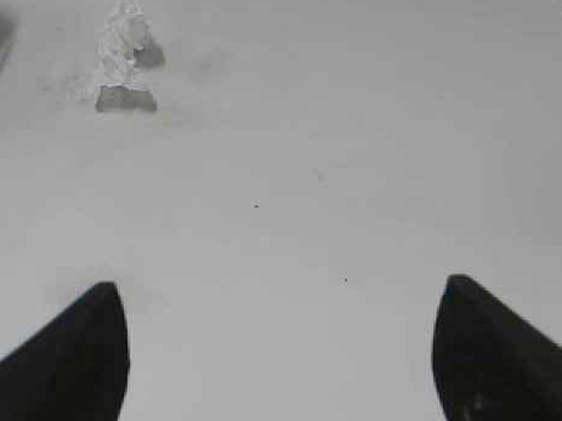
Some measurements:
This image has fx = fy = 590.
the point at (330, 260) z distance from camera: 39 cm
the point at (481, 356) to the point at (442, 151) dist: 37 cm
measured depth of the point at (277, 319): 36 cm
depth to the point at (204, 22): 53 cm
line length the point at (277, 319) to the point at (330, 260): 6 cm
